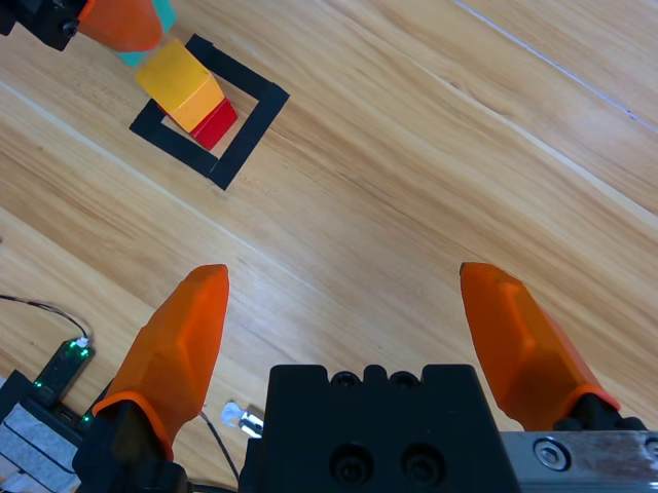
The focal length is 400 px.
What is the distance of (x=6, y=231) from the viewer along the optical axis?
34.6 cm

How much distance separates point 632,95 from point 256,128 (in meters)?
0.338

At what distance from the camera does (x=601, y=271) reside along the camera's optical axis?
35.3cm

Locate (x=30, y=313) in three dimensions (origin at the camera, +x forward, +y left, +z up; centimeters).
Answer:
(34.4, 25.8, -5.1)

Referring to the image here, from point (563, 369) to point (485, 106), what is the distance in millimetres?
318

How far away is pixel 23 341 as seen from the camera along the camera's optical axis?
0.343 metres

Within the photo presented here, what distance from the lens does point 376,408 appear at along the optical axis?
0.076 m

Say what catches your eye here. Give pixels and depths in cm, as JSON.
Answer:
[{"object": "tape square", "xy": [255, 123], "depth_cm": 35.3}]

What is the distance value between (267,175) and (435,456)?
12.21 inches

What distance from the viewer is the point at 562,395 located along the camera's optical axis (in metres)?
0.093

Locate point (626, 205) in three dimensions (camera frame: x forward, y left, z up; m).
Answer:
(0.355, -0.265, 0.044)

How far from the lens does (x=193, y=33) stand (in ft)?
1.163

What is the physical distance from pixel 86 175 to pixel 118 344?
0.150 m

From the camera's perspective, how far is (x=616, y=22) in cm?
35.9

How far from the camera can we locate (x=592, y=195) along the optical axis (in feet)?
1.164
